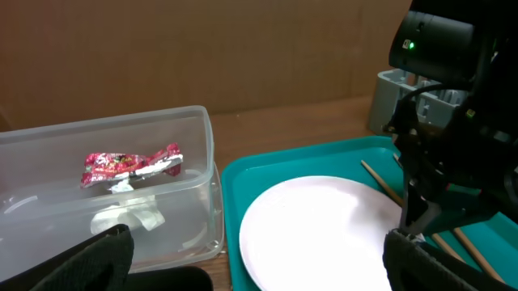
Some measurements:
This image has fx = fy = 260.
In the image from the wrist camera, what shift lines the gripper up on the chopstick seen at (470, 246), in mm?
right: 216; down: 137

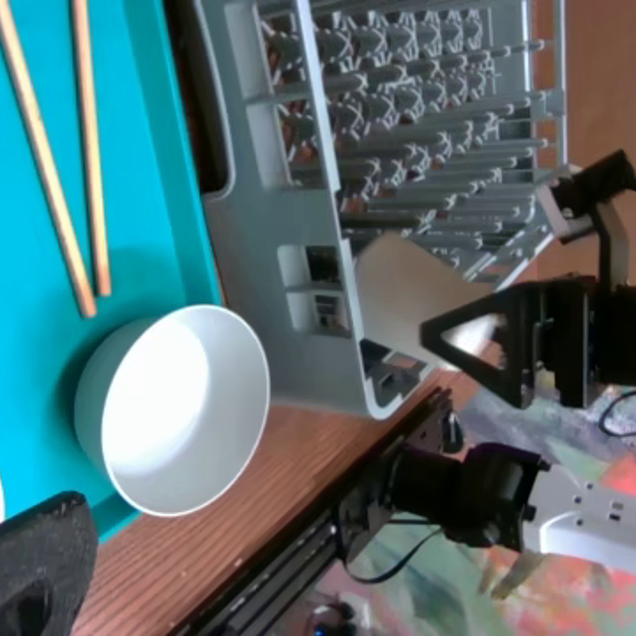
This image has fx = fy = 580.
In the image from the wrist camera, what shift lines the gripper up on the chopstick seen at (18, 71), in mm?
left: 164; up: 60

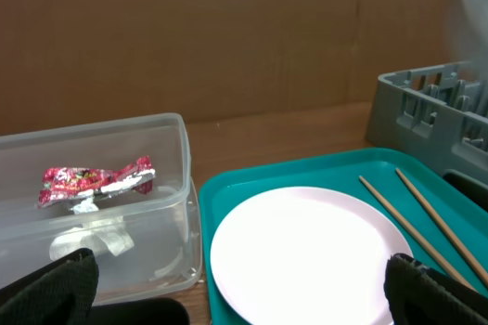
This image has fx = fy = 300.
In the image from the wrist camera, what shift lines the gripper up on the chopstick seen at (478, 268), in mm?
right: 214; down: 137

